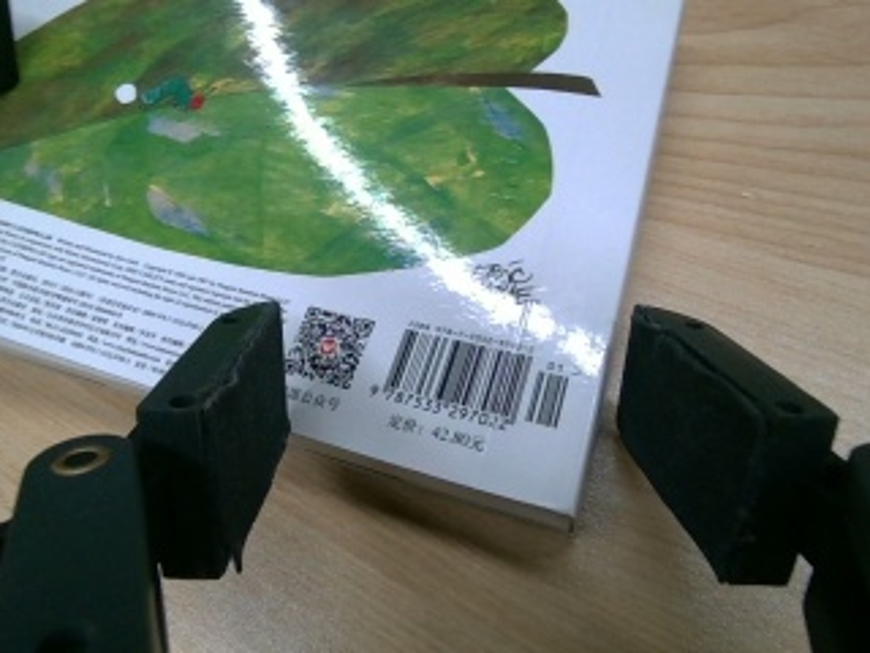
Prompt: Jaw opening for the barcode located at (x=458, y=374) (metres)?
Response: 0.010 metres

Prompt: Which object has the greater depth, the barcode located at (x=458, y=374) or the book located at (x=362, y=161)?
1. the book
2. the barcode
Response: 1

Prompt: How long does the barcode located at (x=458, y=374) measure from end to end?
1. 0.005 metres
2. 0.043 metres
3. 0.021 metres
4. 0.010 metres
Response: 3

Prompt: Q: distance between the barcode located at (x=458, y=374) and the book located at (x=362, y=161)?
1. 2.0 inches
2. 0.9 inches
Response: 1

